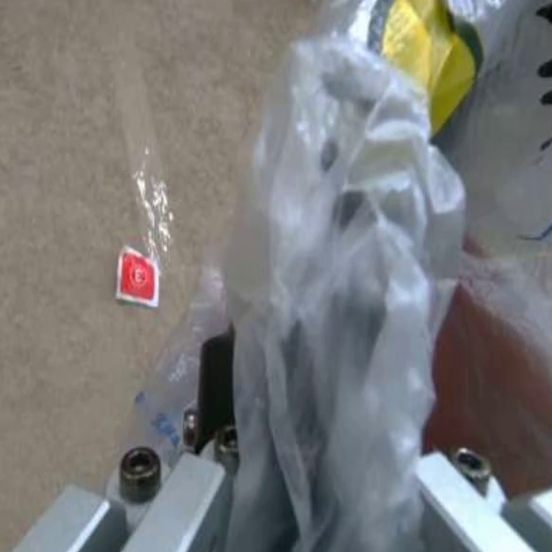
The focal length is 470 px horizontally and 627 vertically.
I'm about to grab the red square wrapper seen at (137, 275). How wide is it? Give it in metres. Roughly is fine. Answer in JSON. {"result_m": 0.05}
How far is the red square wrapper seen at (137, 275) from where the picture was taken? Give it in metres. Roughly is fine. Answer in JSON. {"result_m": 0.52}
